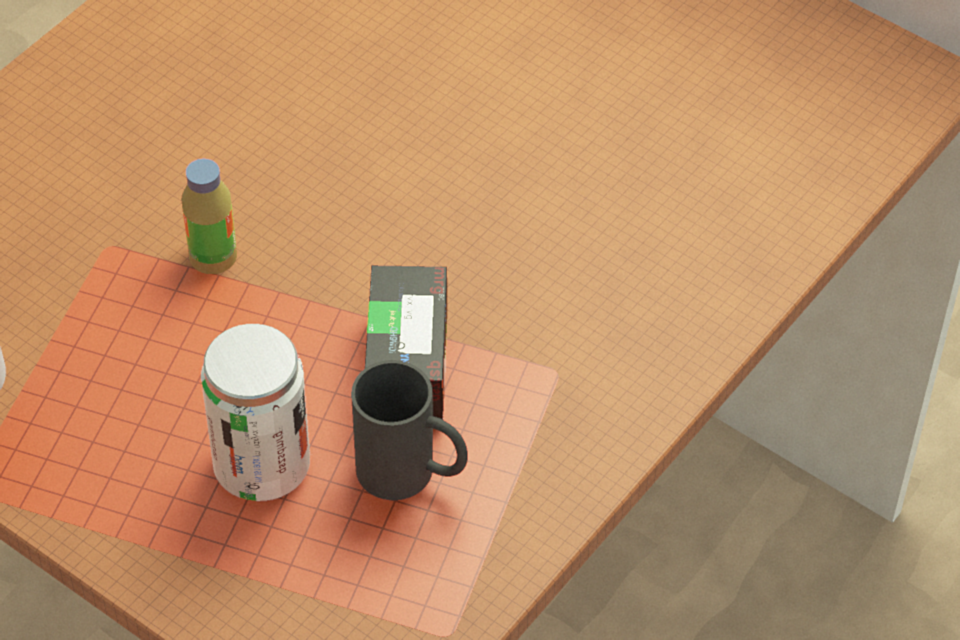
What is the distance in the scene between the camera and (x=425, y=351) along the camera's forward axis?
2.082 m

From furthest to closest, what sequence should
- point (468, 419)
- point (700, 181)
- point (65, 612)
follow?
point (65, 612) > point (700, 181) > point (468, 419)

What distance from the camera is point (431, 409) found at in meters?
2.014

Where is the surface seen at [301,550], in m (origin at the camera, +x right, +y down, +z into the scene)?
(-0.151, 0.195, 2.040)

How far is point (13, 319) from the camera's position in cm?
219.2

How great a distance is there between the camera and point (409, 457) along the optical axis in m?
2.027

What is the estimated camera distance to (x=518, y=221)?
2269 mm

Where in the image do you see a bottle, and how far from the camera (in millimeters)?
[208,219], 2165 millimeters

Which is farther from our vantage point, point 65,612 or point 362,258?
point 65,612

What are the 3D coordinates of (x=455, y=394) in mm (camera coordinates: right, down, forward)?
(-22, 66, 2142)

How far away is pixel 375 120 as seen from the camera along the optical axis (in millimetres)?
2347

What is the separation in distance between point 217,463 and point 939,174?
90.2cm

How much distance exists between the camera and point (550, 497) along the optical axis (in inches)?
81.72

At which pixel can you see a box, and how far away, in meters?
(410, 322), 2.102 meters

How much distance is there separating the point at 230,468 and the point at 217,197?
26.6 centimetres

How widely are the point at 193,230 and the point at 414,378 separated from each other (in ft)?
0.934

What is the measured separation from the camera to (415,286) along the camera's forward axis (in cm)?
212.7

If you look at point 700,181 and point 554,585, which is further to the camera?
point 700,181

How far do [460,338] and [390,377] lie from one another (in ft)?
0.512
